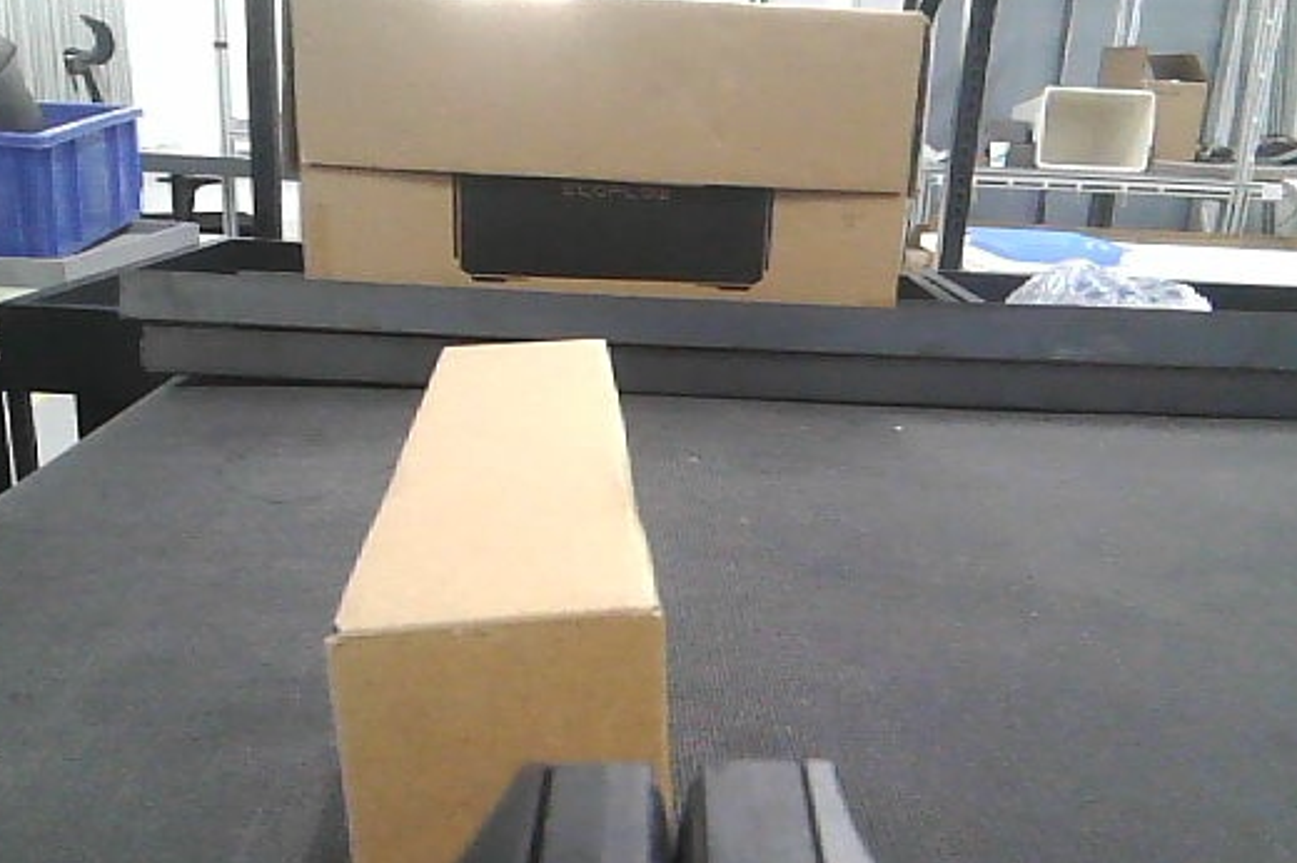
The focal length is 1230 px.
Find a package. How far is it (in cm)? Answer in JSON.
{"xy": [507, 609], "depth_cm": 19.9}
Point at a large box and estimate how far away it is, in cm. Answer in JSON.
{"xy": [604, 135], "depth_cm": 93.8}
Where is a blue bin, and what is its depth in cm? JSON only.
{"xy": [8, 175], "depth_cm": 152.0}
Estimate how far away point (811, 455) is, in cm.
84.6
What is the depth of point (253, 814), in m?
0.410
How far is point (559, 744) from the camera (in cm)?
20.5
